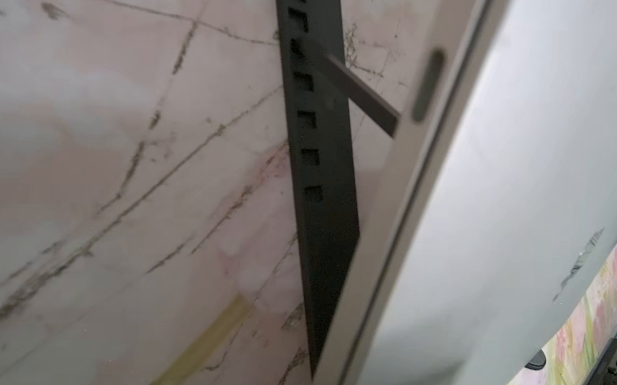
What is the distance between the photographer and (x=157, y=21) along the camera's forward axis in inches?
4.80

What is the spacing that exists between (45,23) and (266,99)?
62mm

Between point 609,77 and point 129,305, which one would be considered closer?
point 609,77

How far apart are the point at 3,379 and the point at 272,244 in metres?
0.075

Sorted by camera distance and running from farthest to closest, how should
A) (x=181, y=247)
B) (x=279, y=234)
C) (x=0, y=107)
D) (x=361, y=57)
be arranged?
(x=361, y=57) → (x=279, y=234) → (x=181, y=247) → (x=0, y=107)

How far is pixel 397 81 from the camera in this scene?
185mm

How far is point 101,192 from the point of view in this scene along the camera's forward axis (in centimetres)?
11.1

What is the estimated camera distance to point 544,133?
0.191 feet

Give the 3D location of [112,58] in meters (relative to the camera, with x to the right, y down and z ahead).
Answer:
(-0.053, -0.035, 0.114)

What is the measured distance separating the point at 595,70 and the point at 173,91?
0.371ft

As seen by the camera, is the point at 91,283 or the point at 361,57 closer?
the point at 91,283

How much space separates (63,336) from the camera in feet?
0.342

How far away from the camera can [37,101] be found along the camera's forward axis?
4.13 inches

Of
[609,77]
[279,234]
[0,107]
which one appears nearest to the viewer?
[609,77]

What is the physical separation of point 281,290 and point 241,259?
2.0 centimetres

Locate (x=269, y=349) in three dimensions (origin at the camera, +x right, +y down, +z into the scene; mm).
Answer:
(-13, 54, 136)

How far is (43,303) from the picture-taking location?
0.337 feet

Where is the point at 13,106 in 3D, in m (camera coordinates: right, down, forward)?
(-0.069, -0.019, 0.102)

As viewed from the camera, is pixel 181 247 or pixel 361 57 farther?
pixel 361 57

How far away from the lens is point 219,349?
126 millimetres

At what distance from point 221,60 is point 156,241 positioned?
60 mm

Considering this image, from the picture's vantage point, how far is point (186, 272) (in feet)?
0.400

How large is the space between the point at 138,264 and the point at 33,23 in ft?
0.206
